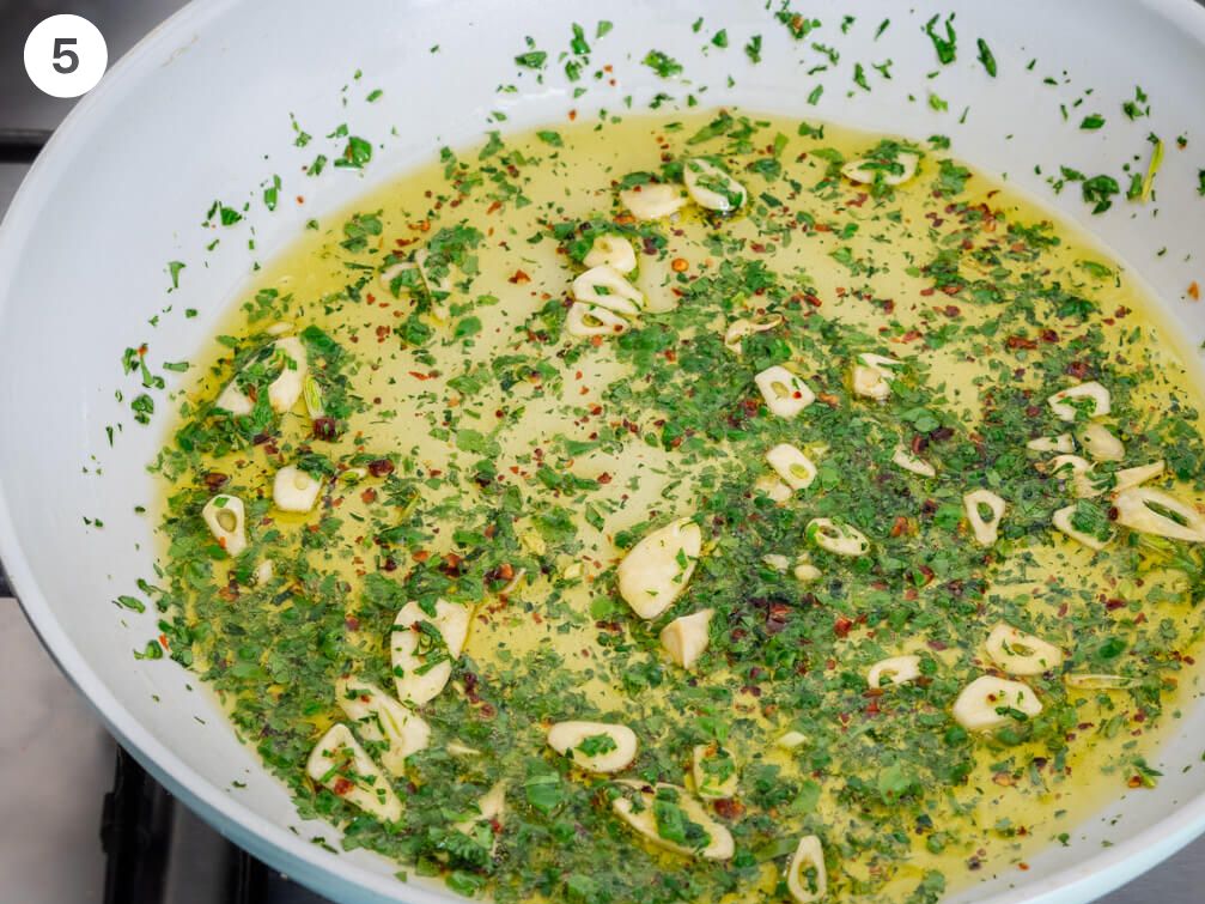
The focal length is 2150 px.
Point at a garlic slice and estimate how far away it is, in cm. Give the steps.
Location: (689, 812)
Endpoints: (619, 796), (732, 848)
Size in the image = √((732 − 619)² + (848 − 796)²) = 124 px
Real size ≈ 2.5 cm
Depth = focal length × real size / size in the image = 2150 × 2.5 / 124 = 43.3 cm
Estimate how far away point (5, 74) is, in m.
0.559
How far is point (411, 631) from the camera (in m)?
0.456
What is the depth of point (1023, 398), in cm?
50.2
